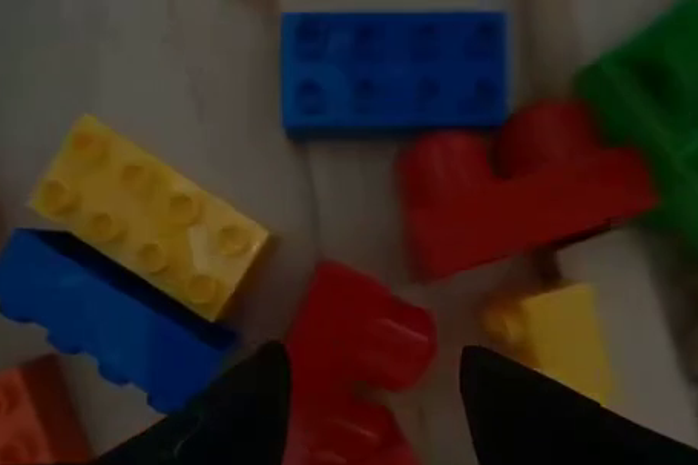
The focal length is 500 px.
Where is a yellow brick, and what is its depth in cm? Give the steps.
Location: (131, 206)
Edges: (55, 158), (243, 277)
Size in the image = √((243 - 55)² + (277 - 158)²) = 222 px
True size ≈ 6.4 cm
Depth = focal length · true size / size in the image = 500 · 6.4 / 222 = 14.4 cm
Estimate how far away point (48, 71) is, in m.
0.16
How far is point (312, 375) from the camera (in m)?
0.14
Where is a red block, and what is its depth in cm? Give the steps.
Location: (566, 189)
Edges: (406, 215), (623, 149)
Size in the image = √((623 - 406)² + (215 - 149)²) = 227 px
True size ≈ 6.0 cm
Depth = focal length · true size / size in the image = 500 · 6.0 / 227 = 13.2 cm
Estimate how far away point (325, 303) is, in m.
0.14
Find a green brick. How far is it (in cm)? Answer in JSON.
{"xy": [686, 94], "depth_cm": 13.1}
